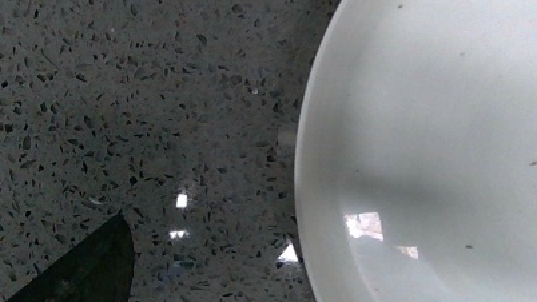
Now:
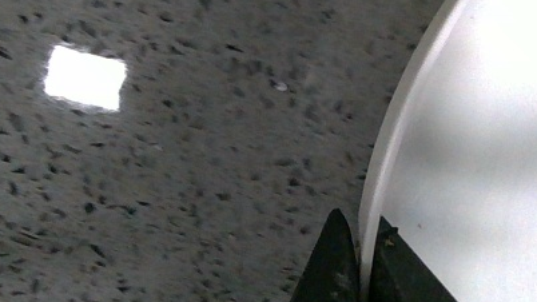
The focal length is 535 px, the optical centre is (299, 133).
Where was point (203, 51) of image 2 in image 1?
[203, 69]
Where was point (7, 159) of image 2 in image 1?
[81, 145]
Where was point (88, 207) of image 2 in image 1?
[132, 177]
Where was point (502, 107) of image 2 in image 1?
[405, 92]
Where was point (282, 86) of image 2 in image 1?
[255, 89]
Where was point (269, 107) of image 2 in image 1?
[248, 103]
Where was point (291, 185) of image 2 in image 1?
[268, 158]
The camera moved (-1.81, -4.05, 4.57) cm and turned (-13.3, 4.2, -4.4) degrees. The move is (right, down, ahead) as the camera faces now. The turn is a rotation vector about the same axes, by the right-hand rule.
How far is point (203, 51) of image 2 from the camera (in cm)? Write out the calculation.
In image 1: (203, 69)
Lens distortion: small
Corrected for the turn = (203, 69) rotated by (13.3, -4.2, 4.4) degrees = (165, -75)
Shift in y = -75 - 51 = -126 px
Pixels from centre = -75 - 133 = -208 px
Depth = (focal length × move down - pixels from centre × move ahead) / shift = (535 × (-4.05) - (-208) × 4.57) / (-126) = (-2166.75 - (-950.56)) / (-126) = -1216.19 / (-126) = 9.7 cm
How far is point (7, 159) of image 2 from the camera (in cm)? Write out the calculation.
In image 1: (81, 145)
Lens distortion: small
Corrected for the turn = (81, 145) rotated by (13.3, -4.2, 4.4) degrees = (32, -2)
Shift in y = -2 - 159 = -161 px
Pixels from centre = -2 - 133 = -135 px
Depth = (focal length × move down - pixels from centre × move ahead) / shift = (535 × (-4.05) - (-135) × 4.57) / (-161) = (-2166.75 - (-616.95)) / (-161) = -1549.8 / (-161) = 9.6 cm
